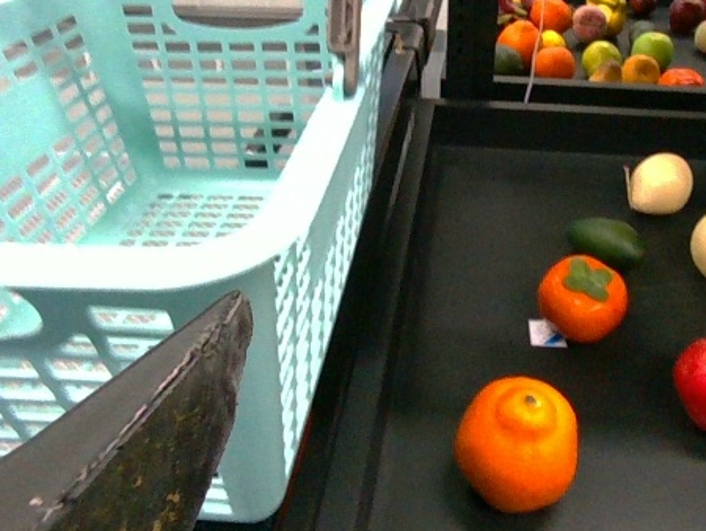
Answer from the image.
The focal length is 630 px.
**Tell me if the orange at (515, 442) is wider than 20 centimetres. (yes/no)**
No.

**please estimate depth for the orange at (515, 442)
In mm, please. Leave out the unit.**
457

